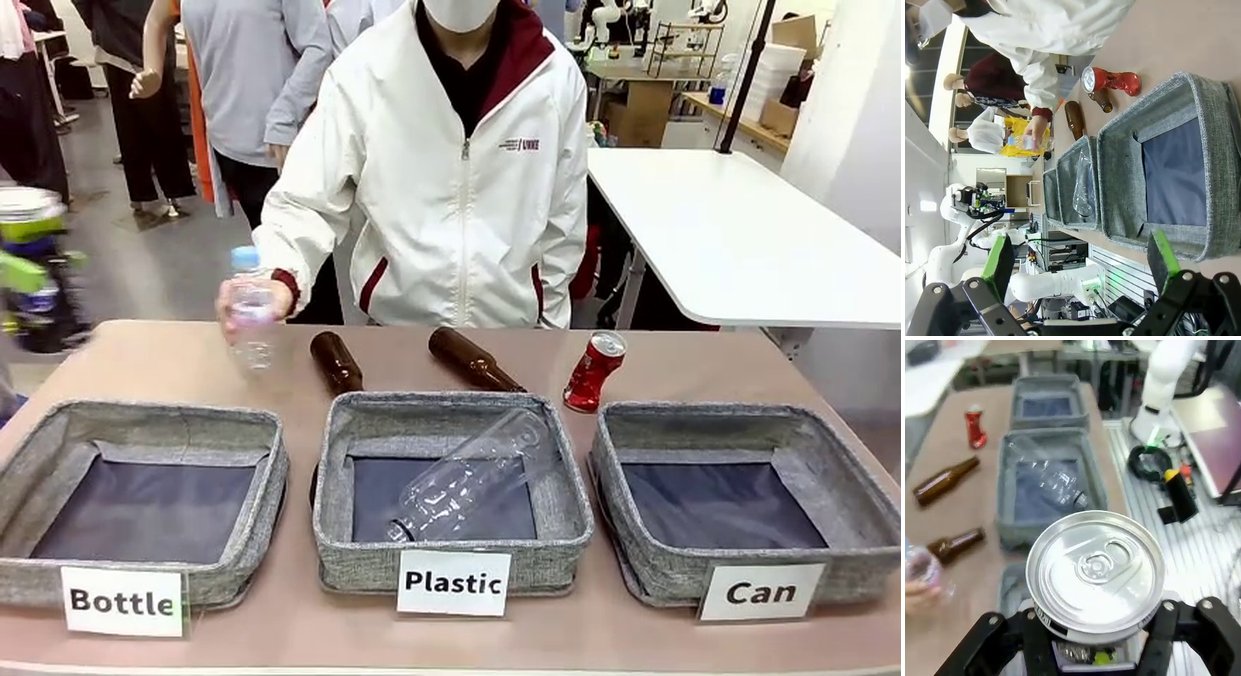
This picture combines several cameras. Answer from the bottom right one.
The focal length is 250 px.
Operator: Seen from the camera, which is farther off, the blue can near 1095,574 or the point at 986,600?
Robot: The point at 986,600 is the farther one.
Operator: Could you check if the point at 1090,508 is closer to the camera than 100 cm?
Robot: yes
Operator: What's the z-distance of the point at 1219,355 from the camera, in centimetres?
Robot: The point at 1219,355 sits about 178.1 cm away.
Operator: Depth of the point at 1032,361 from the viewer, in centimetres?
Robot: 180.0 cm from the camera.
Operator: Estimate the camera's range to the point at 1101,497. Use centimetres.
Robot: It's 51.3 cm away.
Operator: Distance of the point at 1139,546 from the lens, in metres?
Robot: Depth: 0.115 m.
